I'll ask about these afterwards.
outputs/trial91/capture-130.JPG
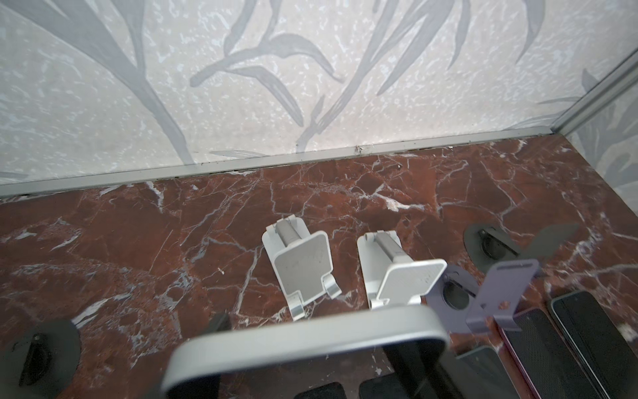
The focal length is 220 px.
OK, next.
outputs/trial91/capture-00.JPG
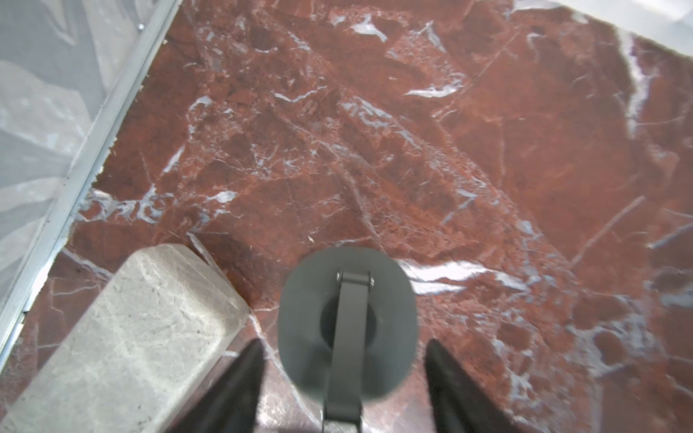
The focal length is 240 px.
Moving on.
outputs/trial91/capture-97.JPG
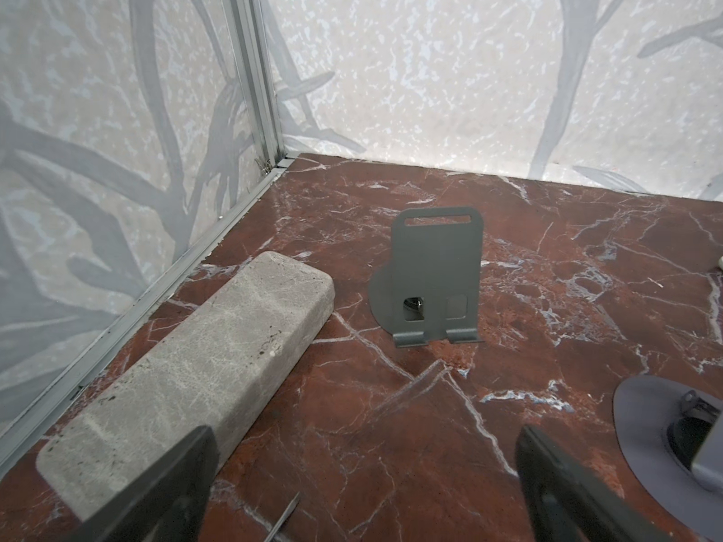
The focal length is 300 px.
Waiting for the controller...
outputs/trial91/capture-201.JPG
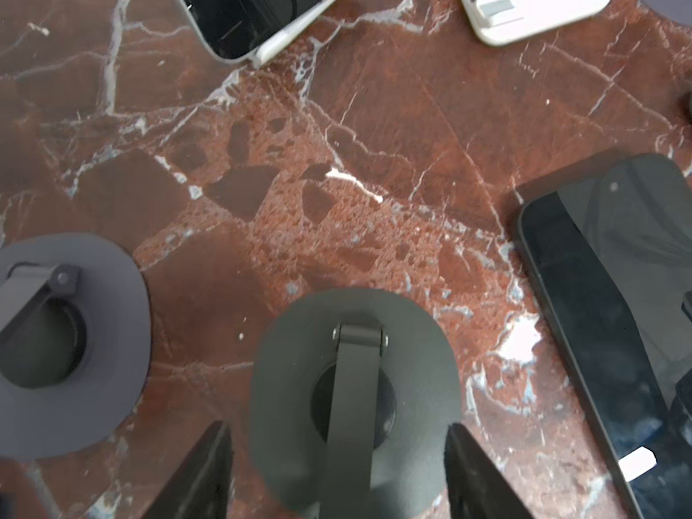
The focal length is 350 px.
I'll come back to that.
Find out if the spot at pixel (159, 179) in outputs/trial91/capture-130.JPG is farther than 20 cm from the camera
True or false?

True.

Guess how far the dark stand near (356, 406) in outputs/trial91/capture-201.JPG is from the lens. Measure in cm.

12.1

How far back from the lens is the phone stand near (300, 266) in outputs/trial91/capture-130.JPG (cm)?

24.7

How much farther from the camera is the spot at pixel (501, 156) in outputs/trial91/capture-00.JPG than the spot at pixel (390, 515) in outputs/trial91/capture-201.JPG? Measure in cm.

2.2

